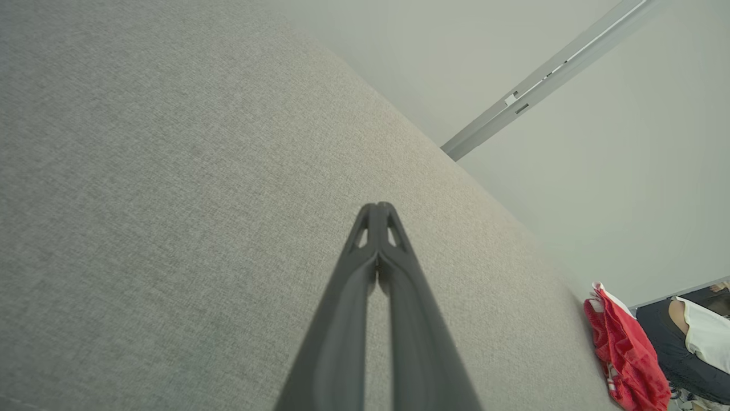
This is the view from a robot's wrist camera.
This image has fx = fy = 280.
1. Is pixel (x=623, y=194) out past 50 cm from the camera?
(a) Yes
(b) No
a
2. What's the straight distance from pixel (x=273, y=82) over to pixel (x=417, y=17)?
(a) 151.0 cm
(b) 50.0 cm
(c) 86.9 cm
b
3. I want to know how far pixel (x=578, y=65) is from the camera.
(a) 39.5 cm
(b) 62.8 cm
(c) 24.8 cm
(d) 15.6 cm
b
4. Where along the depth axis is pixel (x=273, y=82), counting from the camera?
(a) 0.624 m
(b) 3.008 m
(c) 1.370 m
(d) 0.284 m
d
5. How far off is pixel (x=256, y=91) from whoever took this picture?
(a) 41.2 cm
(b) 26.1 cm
b
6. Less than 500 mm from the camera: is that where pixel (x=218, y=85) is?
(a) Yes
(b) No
a
